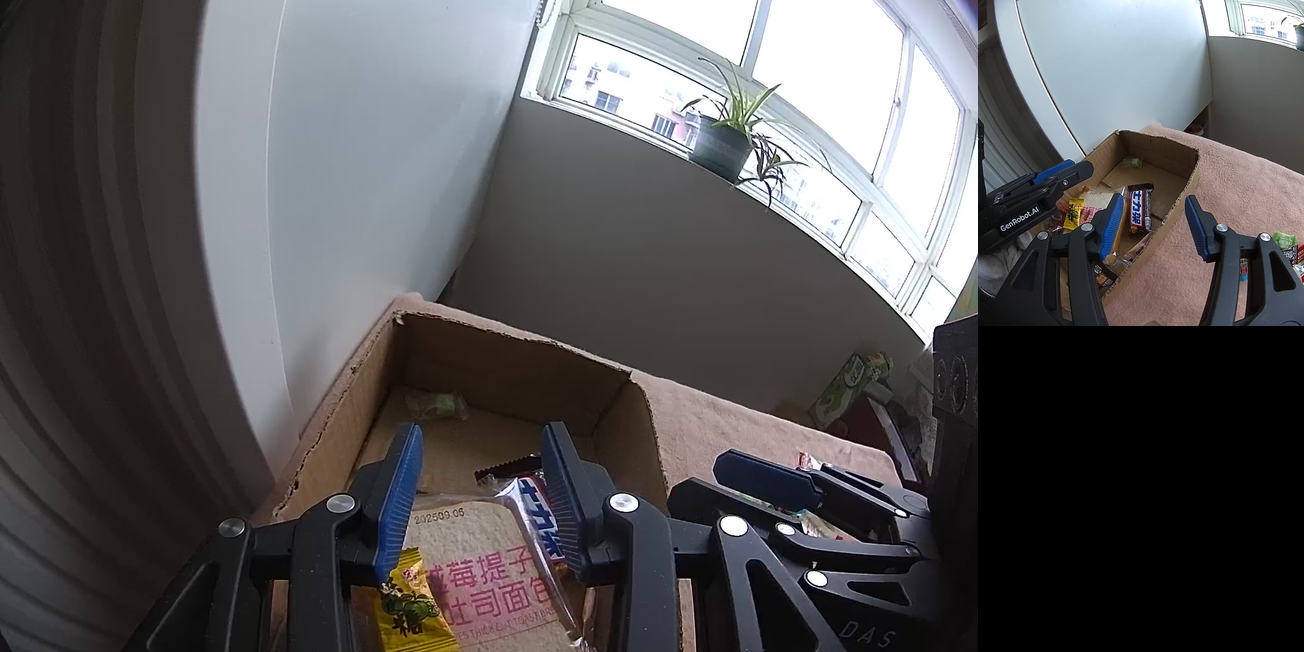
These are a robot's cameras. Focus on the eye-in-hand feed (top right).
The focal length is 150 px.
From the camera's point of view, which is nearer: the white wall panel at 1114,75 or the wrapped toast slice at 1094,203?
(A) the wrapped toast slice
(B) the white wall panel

(A)

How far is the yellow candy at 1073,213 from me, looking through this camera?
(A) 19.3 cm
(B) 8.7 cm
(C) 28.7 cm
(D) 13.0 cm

(A)

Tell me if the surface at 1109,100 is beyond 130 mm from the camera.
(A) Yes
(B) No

(A)

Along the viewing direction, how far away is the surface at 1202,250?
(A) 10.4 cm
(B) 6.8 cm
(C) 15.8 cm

(B)

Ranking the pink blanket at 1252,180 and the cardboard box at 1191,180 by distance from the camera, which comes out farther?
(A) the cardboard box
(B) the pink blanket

(B)

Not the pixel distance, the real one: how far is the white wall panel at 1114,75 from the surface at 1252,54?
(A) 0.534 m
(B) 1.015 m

(A)

